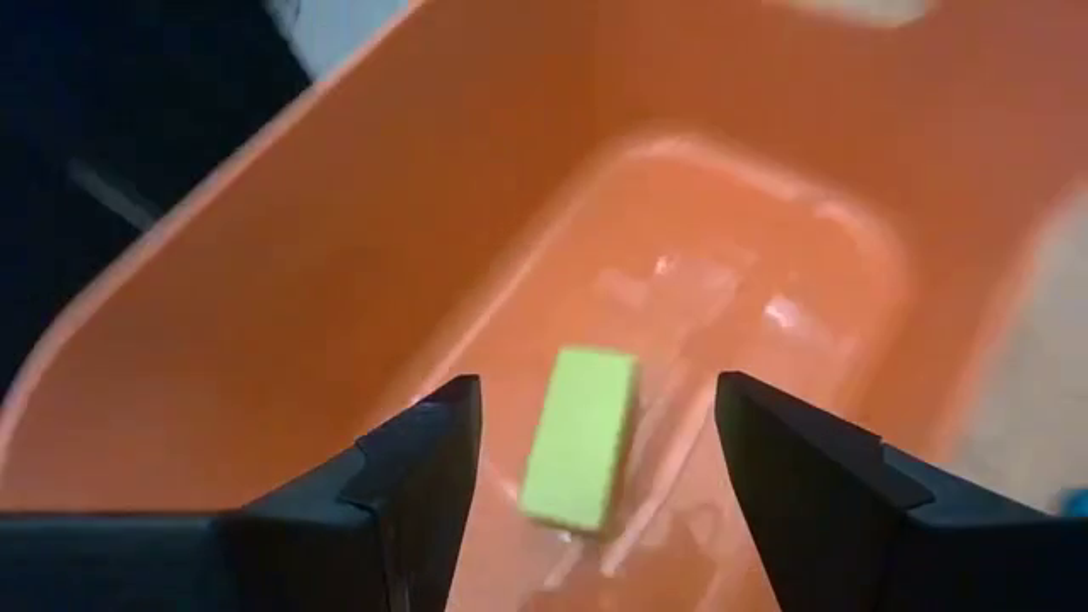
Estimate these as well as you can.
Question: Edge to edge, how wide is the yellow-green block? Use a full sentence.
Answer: The physical width of the yellow-green block comes out to 0.030 metres.

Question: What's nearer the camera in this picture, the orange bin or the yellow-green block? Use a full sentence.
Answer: When the orange bin and the yellow-green block are compared by distance to the camera, the closer is the yellow-green block.

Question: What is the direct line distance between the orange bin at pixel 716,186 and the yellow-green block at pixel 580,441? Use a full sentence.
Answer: The yellow-green block at pixel 580,441 lies at a distance from the orange bin at pixel 716,186 of about 0.144 metres.

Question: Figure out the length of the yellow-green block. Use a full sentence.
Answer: Physically, the yellow-green block is about 0.062 metres in length.

